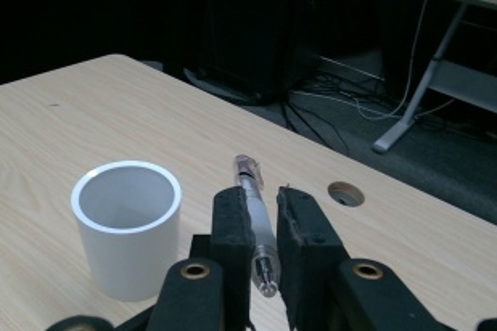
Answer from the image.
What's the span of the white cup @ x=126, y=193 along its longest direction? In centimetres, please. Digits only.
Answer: 12.2
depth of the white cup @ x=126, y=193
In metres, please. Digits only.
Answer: 0.329
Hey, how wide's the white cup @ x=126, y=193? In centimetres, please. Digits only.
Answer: 7.3
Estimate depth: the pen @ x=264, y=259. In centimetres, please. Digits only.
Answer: 8.7
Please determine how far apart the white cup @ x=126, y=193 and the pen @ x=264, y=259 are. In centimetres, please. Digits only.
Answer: 26.4
